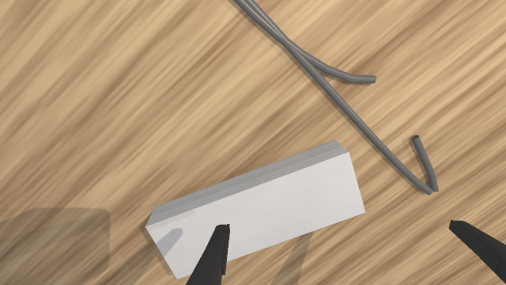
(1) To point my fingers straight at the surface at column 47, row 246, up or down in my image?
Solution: down
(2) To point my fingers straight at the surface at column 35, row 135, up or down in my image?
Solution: up
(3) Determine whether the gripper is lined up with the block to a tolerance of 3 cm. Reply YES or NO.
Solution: NO
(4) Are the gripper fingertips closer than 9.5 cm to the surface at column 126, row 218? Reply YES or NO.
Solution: NO
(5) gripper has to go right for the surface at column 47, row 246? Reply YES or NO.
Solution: NO
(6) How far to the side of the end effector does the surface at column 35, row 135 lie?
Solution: left: 17.9 cm
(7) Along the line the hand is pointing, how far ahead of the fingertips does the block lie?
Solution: 6.4 cm
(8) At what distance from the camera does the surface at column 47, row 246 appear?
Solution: 20.9 cm
